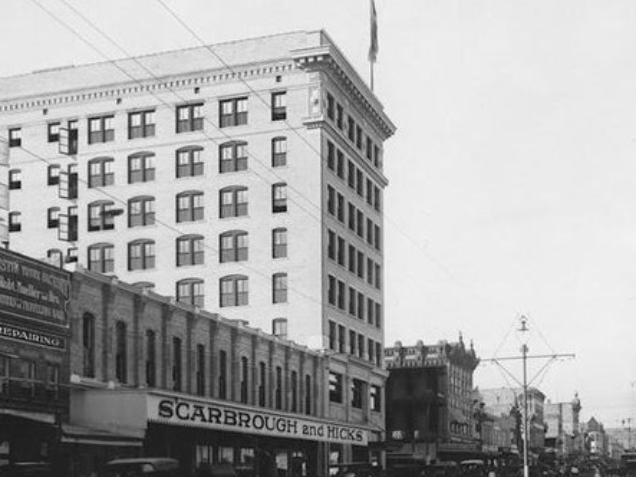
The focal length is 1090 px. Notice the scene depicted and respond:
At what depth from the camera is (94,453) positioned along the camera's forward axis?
37437mm

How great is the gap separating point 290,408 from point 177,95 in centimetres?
2097

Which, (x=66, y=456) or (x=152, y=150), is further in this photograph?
(x=152, y=150)

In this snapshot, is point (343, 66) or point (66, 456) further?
point (343, 66)

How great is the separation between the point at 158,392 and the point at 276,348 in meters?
22.2

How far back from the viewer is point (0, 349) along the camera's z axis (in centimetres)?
3298

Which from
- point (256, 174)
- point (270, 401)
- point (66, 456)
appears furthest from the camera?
point (256, 174)

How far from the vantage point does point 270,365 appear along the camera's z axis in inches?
2209

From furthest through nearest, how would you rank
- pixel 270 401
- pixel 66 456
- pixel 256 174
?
pixel 256 174
pixel 270 401
pixel 66 456

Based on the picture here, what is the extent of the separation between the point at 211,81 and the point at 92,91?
7.79 m

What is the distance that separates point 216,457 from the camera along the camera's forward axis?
4784 cm

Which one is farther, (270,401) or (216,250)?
(216,250)

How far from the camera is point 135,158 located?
223ft

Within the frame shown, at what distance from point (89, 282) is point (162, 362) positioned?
6.81 meters

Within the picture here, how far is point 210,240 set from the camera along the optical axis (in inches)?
2599

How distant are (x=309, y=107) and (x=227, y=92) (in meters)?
5.31

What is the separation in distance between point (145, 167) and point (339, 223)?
40.6 ft

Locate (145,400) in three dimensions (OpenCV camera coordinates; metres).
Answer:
(-5.28, 4.96, 33.87)

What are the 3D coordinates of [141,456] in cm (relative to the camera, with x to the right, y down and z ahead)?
(-629, 777, 3939)

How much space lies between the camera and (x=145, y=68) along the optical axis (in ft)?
221

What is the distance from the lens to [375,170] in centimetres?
7632

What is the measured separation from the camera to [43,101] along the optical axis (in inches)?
2749

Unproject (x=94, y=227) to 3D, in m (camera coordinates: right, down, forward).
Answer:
(-13.89, -0.67, 68.86)
